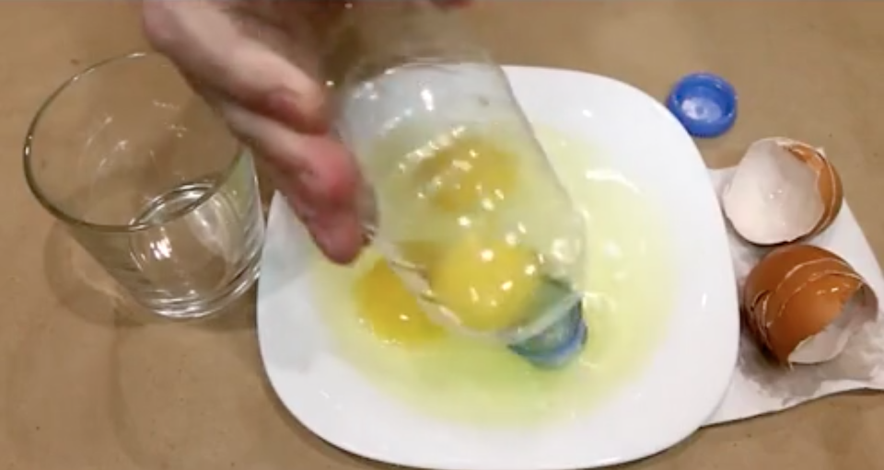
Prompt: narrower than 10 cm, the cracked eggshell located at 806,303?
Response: Yes

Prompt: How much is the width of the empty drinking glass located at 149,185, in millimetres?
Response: Approx. 72 mm

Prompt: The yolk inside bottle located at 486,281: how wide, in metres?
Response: Approx. 0.037 m

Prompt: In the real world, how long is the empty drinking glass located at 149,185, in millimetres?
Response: Approx. 105 mm

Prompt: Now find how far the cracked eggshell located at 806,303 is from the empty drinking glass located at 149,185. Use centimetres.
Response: Approx. 25.8 cm

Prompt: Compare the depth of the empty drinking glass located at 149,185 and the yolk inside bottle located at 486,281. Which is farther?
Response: The empty drinking glass

